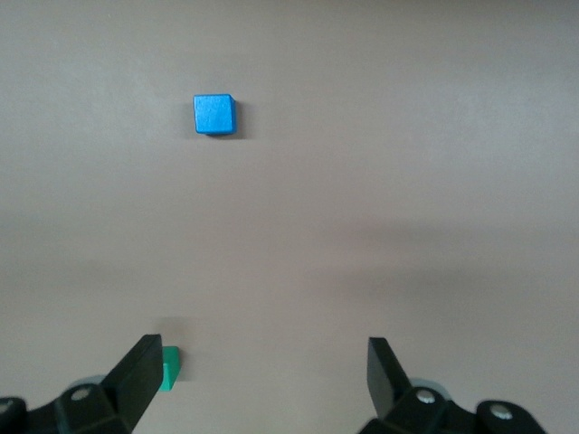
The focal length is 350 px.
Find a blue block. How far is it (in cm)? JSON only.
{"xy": [213, 110], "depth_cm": 46.3}
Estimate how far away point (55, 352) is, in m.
0.574
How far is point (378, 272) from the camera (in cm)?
56.2
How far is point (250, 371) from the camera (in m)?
0.591
